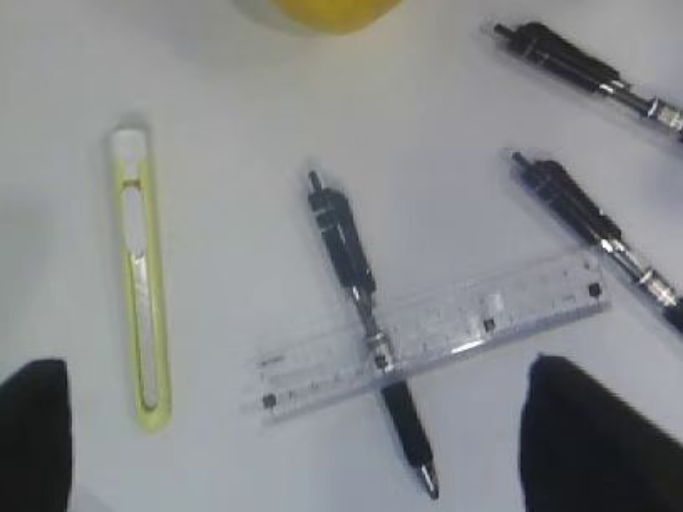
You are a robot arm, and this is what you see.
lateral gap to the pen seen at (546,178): 11 centimeters right
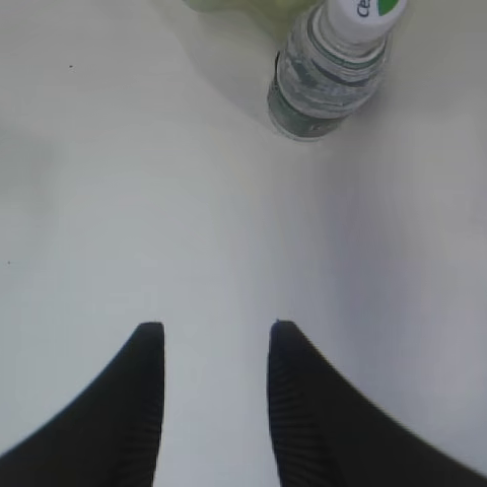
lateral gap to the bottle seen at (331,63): 6 centimeters right
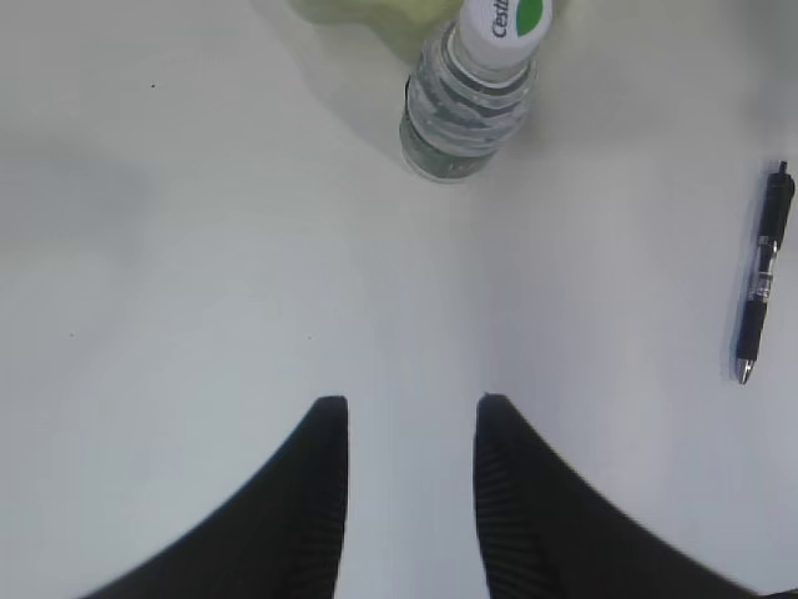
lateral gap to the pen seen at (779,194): 24 centimeters right
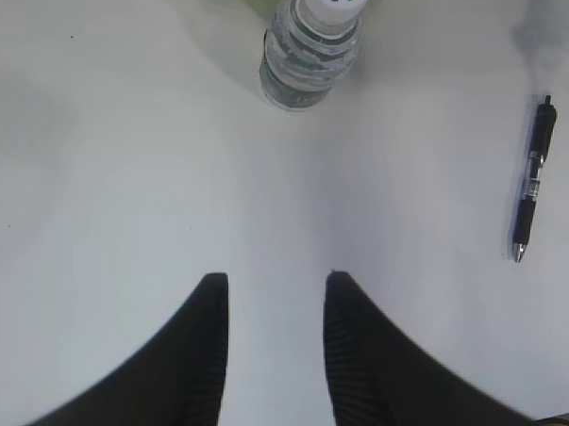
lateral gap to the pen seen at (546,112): 24 centimeters right
